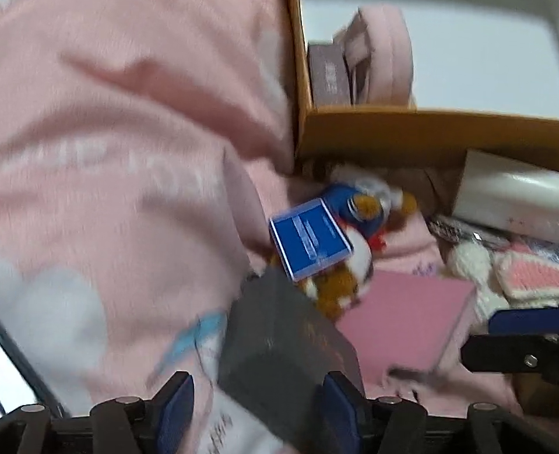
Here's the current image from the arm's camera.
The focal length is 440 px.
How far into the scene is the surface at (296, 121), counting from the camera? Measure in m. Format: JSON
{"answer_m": 0.285}

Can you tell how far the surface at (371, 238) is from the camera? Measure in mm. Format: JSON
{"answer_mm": 301}

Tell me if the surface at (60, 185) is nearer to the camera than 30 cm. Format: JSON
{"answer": true}

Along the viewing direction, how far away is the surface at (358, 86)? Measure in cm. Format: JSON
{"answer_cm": 25.7}

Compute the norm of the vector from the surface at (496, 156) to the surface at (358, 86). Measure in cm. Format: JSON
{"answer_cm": 11.9}

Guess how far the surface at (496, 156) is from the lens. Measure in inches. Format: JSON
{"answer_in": 11.5}

